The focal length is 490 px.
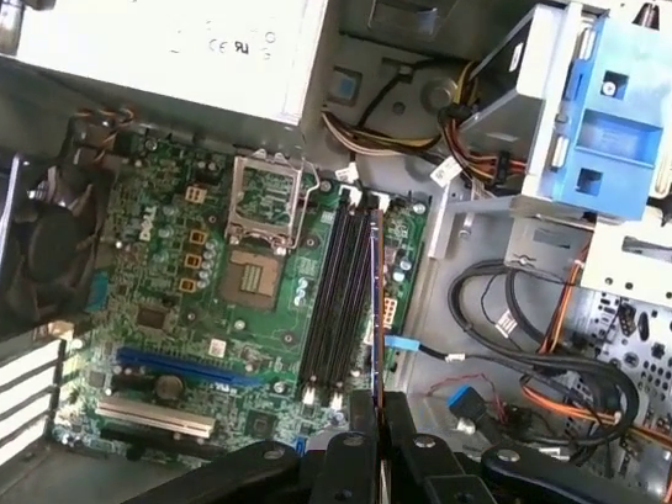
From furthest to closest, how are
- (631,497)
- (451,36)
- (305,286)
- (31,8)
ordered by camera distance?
(305,286) > (451,36) > (31,8) > (631,497)

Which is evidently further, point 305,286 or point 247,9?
point 305,286

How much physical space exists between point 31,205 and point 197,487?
0.669 ft

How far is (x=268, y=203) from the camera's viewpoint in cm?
36.3

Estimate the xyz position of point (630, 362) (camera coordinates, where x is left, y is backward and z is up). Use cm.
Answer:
(-19.9, -32.3, -7.5)

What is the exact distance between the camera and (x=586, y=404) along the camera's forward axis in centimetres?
29.7

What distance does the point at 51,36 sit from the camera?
215mm

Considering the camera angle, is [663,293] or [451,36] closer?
[663,293]

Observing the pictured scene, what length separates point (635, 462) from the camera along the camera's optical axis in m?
0.29

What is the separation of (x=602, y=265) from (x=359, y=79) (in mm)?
224

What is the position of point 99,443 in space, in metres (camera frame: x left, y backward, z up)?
(0.182, -0.374, -0.147)

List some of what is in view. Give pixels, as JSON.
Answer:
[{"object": "ram", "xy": [377, 312]}]

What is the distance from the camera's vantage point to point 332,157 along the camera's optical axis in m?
0.37

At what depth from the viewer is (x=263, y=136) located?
277mm

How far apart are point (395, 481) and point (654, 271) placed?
176 mm

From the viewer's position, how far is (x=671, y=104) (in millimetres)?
208

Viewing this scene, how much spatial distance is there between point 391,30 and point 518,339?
0.847 feet

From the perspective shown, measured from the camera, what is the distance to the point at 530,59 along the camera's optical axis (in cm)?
21.6
